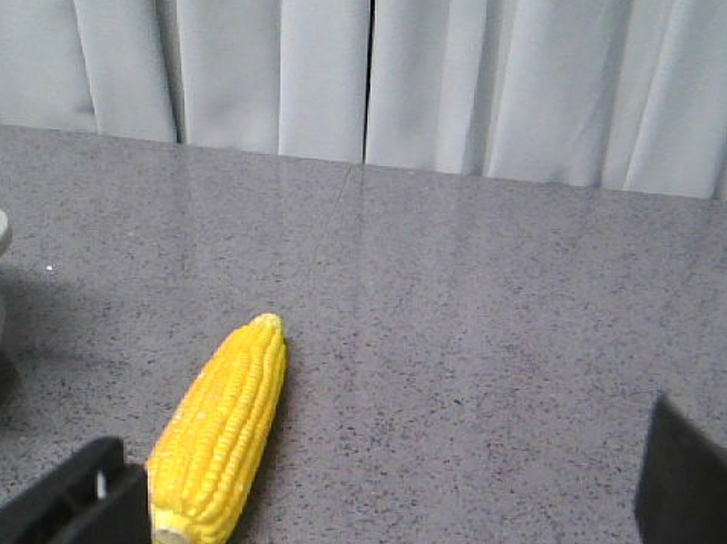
<question>To line up with the gripper, should the corn travel right or left across the picture?
[a] left
[b] right</question>
<answer>[b] right</answer>
<question>Moving 30 centimetres along the pointing direction, do the gripper's fingertips overshoot the corn?
[a] No
[b] Yes</question>
<answer>[b] Yes</answer>
